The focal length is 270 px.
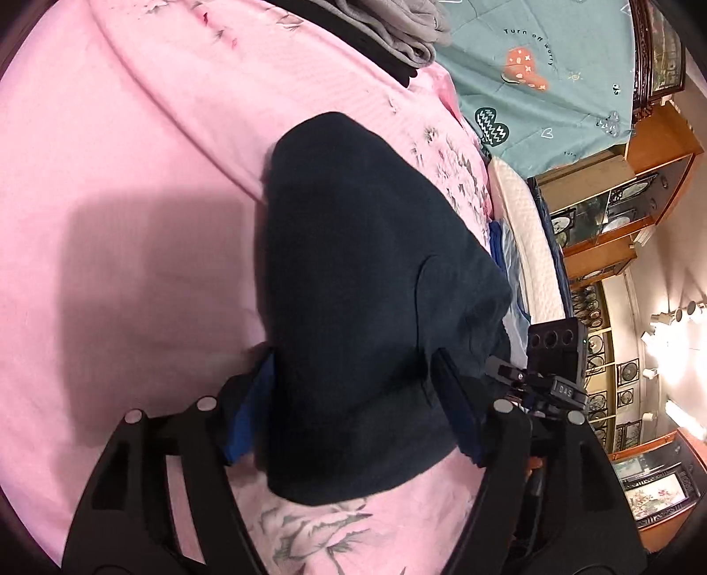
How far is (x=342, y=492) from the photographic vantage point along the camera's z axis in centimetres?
9.6

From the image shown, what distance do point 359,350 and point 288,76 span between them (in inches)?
8.53

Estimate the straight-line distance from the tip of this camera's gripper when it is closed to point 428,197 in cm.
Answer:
9.7

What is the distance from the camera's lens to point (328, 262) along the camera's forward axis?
11.1 cm

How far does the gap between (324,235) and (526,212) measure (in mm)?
699

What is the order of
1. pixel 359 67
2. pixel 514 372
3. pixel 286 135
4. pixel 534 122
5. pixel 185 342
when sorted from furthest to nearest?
1. pixel 534 122
2. pixel 359 67
3. pixel 514 372
4. pixel 286 135
5. pixel 185 342

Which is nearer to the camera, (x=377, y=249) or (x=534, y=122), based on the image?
(x=377, y=249)

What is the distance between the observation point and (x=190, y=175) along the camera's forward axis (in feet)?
0.352

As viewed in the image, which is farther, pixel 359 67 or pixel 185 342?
pixel 359 67

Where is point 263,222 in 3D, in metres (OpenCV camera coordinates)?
(-0.046, -0.030, 0.134)

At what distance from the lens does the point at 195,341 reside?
95 millimetres

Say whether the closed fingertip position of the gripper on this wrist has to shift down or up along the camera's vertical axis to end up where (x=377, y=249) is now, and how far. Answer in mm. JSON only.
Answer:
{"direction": "up", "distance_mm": 49}

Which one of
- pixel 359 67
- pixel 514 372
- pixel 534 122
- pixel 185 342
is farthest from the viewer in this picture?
pixel 534 122

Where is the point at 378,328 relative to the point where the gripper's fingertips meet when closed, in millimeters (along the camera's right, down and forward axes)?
(11, -15, -17)

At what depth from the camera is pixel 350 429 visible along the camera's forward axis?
101 millimetres

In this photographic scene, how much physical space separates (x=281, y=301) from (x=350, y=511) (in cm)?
12.3

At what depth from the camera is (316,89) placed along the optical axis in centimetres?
19.8

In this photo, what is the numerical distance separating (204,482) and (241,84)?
0.693 feet

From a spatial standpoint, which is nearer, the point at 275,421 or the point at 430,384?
the point at 275,421

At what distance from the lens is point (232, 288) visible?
0.113 metres

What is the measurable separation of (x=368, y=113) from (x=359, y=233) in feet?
0.700

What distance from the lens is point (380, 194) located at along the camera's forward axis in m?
0.129

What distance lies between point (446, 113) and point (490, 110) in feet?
0.782

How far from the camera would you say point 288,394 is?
10.4 centimetres

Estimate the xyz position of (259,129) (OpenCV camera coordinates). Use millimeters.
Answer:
(-59, -96, 145)

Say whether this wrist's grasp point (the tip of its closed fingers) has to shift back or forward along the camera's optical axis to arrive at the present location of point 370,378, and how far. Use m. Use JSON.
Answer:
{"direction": "back", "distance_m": 0.021}

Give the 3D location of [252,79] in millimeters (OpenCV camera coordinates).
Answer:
(-73, -146, 147)
